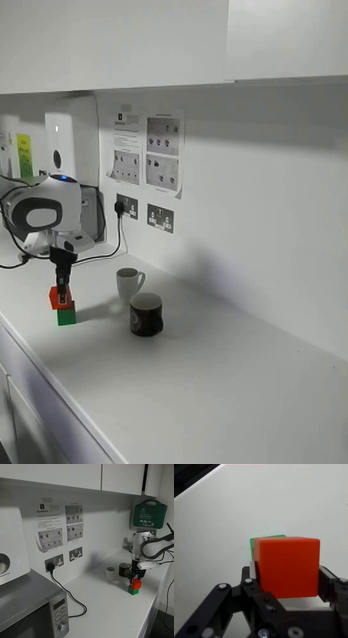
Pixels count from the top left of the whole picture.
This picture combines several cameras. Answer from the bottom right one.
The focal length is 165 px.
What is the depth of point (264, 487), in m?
0.21
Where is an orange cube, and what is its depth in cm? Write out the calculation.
Position in the image: (289, 568)
Edges: (251, 566), (319, 569)
Span in the image = sqrt((319 - 251)^2 + (569 - 566)^2) = 68 px
Real span: about 6.1 cm
Depth = focal length * real span / span in the image = 165 * 6.1 / 68 = 14.8 cm
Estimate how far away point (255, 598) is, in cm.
9.7
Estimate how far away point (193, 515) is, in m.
0.22
